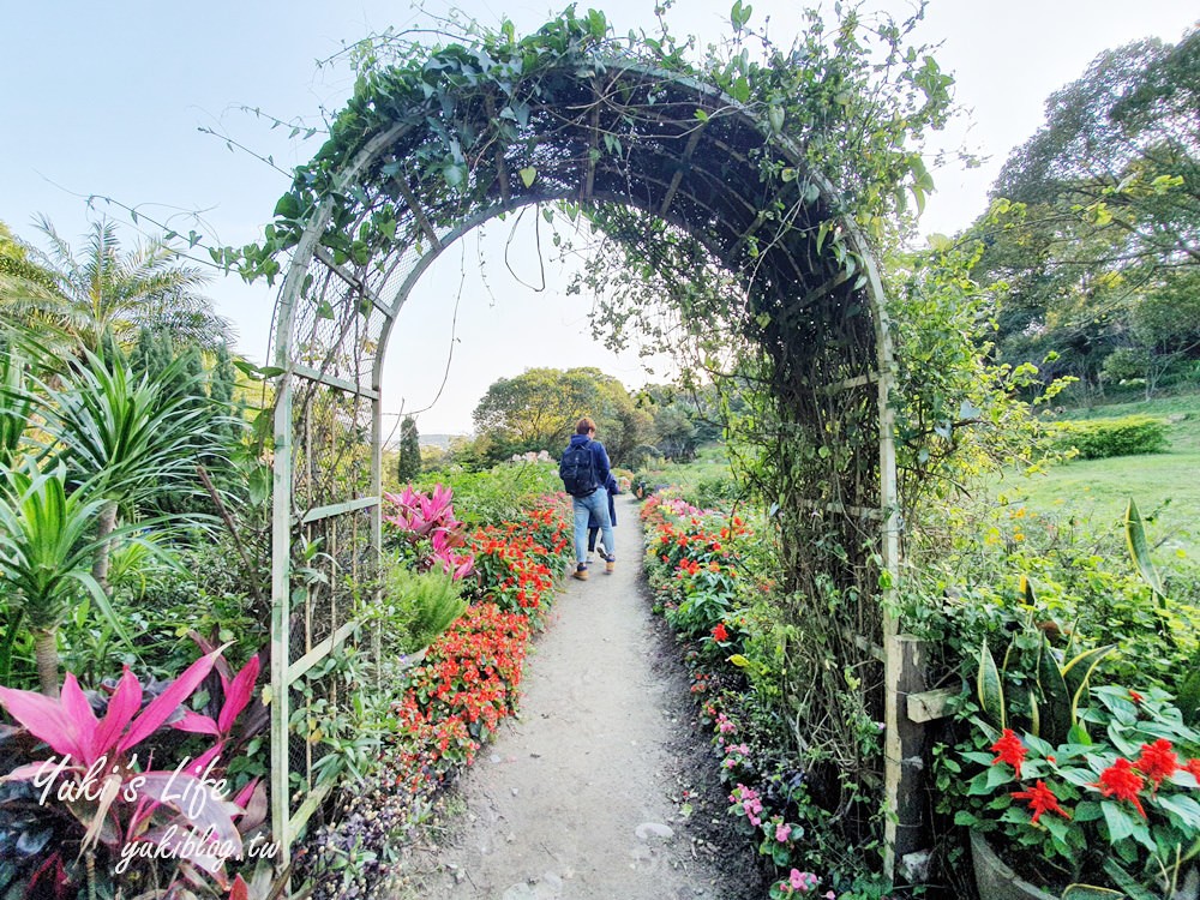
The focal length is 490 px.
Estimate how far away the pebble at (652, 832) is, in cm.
213.1
